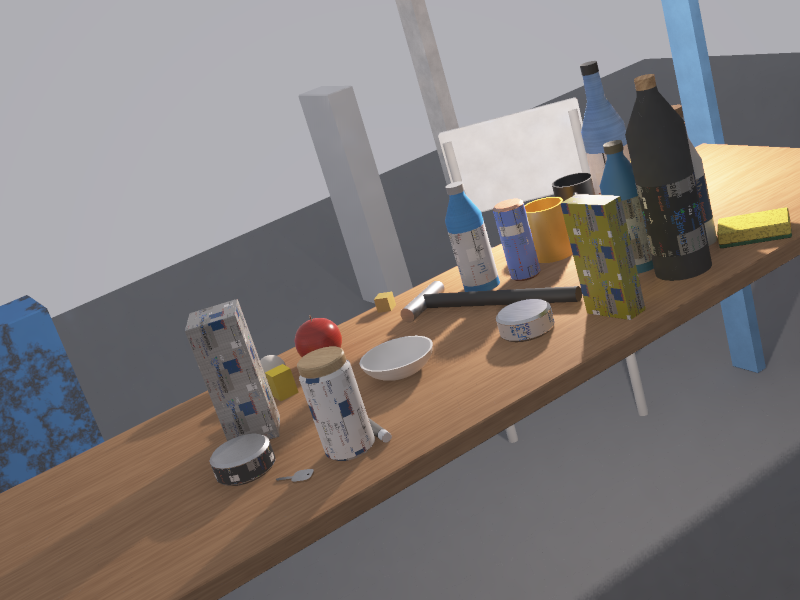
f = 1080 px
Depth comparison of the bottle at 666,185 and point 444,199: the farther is point 444,199.
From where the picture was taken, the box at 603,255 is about 1.56 m away.
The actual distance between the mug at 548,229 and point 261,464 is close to 0.70 m.
